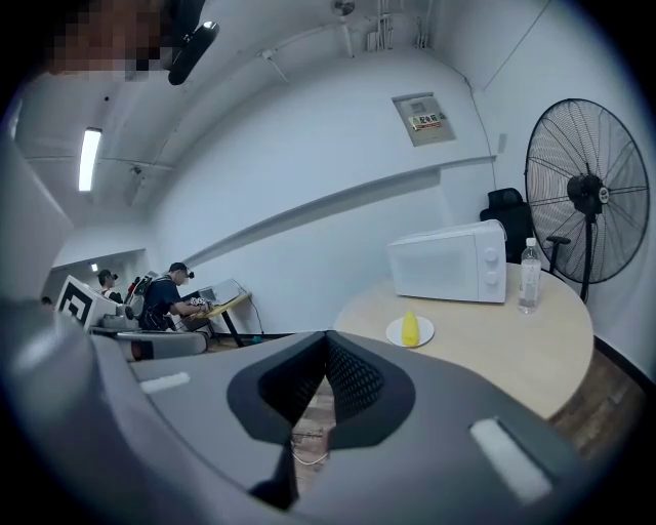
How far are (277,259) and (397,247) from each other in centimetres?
142.1

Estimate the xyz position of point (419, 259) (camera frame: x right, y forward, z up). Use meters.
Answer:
(0.365, 0.562, -0.007)

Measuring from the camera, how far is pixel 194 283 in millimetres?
2306

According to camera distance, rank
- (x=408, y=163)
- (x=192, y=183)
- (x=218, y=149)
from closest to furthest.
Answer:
(x=408, y=163) < (x=218, y=149) < (x=192, y=183)

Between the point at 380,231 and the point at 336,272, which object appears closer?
the point at 380,231

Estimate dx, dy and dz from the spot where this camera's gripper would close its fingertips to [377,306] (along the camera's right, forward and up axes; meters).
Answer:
(0.240, 0.583, -0.173)

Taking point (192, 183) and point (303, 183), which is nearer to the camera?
point (303, 183)

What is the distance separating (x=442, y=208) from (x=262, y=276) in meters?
2.099

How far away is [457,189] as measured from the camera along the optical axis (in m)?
1.080

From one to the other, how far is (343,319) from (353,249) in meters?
0.926

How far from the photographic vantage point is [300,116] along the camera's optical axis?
4.051 ft

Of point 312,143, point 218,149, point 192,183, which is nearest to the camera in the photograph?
point 312,143

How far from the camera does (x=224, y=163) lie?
1555 millimetres

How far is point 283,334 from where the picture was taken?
6.219 feet

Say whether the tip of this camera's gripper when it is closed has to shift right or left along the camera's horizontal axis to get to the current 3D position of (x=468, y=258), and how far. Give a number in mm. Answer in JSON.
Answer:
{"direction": "right", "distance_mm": 475}

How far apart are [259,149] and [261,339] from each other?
244.3 centimetres

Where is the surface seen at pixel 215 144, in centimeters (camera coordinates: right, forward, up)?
(-154.6, 155.1, 157.0)

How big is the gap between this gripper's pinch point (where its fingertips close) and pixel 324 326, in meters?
1.785

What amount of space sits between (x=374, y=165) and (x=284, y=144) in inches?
36.85

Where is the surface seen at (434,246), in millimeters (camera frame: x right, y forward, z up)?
(388, 500, 42)

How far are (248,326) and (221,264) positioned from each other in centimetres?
101.3

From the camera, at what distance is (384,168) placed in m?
1.160

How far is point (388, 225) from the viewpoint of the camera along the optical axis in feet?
4.524

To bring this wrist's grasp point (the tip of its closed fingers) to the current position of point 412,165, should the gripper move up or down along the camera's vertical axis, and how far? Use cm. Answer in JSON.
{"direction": "up", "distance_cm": 83.4}

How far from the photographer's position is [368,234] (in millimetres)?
1440

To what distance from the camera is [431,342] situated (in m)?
0.365

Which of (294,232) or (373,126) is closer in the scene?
(373,126)
